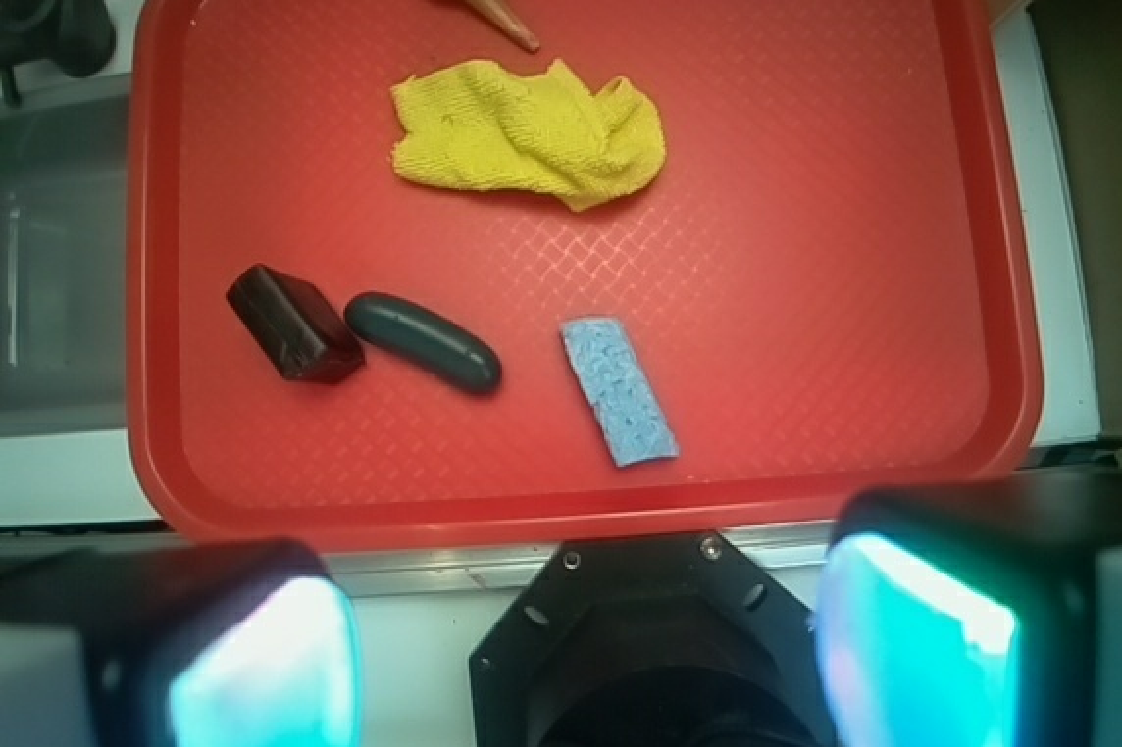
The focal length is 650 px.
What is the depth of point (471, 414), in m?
0.282
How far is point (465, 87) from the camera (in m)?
0.270
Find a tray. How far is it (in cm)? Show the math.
Position in the image: (844, 169)
Endpoints: (127, 248), (1015, 183)
Apparent size = sqrt((1015 - 127)^2 + (248 - 183)^2) = 890 px
Actual size: about 40.0 cm
Distance = focal length * actual size / apparent size = 650 * 40.0 / 890 = 29.2 cm
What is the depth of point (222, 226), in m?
0.289
